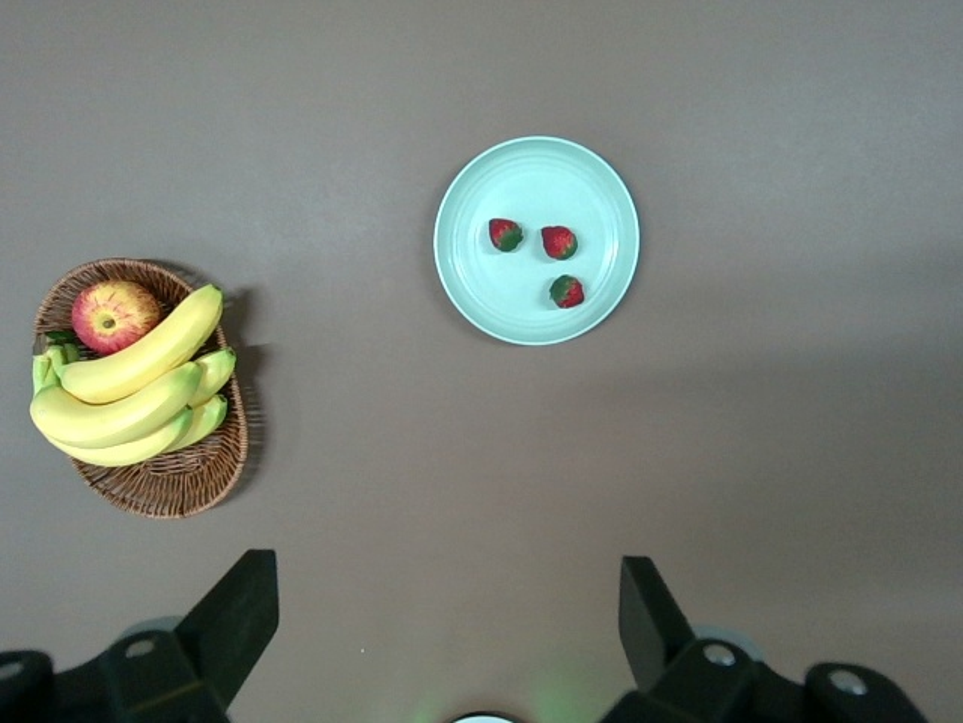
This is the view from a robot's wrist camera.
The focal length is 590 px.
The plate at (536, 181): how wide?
~20.0 cm.

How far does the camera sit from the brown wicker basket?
~63.8 cm.

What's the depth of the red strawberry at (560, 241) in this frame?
~55.8 cm.

